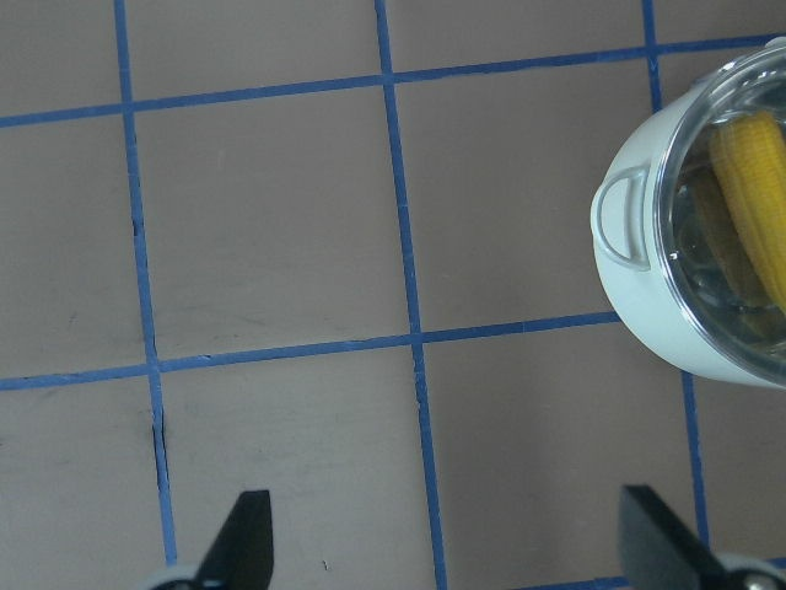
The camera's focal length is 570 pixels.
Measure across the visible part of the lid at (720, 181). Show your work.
Actual span ~ 19.1 cm
Edge pixels: (720, 69), (720, 352)
Apparent span = 352 - 69 = 283 px
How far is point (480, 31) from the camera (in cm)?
51.7
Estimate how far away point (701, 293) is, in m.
0.45
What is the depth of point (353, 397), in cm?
51.2
